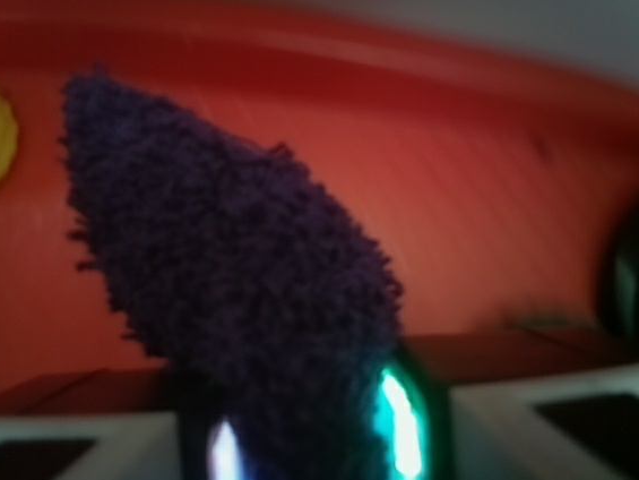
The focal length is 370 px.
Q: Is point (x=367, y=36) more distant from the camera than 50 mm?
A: yep
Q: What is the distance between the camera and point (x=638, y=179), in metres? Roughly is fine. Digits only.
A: 0.12
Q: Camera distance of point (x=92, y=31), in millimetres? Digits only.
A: 97
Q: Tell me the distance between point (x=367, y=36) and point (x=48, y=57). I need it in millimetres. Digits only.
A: 91
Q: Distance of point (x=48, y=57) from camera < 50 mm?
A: nope
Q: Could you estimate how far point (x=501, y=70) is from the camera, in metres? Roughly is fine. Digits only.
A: 0.10
